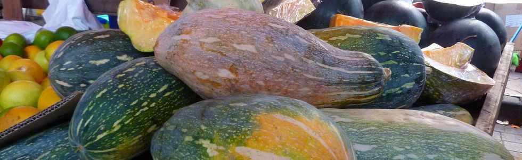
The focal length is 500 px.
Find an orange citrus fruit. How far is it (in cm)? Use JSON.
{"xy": [26, 69], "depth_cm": 106.7}
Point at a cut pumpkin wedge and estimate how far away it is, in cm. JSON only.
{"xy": [363, 22], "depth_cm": 101.0}
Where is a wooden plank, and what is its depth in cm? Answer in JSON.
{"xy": [495, 92], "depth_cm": 105.6}
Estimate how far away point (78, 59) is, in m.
0.773
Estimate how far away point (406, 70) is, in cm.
77.6
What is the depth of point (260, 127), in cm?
55.7
